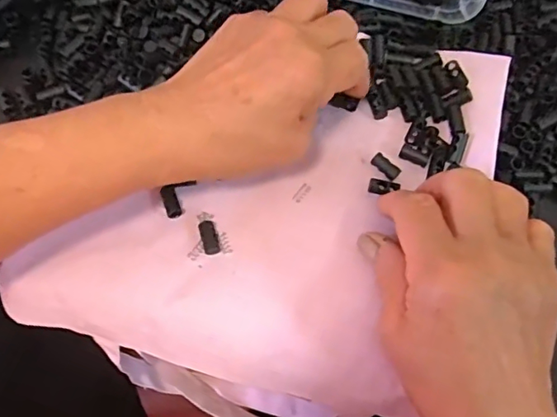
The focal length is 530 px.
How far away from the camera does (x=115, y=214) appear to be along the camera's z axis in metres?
0.30

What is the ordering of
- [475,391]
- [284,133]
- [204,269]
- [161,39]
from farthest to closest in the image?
[161,39], [204,269], [284,133], [475,391]

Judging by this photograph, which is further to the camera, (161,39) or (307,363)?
(161,39)

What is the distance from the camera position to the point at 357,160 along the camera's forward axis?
1.079ft

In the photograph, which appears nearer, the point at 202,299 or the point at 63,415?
the point at 202,299

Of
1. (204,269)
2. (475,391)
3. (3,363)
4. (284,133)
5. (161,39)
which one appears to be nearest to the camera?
(475,391)

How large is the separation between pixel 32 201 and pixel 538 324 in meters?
0.23

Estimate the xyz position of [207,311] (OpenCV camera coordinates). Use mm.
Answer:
(-39, 56, 285)

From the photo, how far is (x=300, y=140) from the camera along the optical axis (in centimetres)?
27.4

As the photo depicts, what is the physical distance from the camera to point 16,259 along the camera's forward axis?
0.28 meters

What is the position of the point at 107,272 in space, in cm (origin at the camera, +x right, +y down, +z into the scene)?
(-9.4, 3.5, 28.7)

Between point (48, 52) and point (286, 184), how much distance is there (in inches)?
7.32

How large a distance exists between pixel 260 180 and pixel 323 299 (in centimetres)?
8.1

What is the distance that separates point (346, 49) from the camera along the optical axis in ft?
0.93

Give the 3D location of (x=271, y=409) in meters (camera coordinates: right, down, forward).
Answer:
(-0.005, 0.147, 0.383)

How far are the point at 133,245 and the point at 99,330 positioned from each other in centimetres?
5.1

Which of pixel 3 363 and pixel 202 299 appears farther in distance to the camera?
pixel 3 363

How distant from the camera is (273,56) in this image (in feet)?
0.83

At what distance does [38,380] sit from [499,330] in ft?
1.13

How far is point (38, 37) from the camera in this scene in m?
0.36

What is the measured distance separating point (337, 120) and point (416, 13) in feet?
0.33

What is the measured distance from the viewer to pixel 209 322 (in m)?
0.28

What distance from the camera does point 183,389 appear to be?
1.236 ft
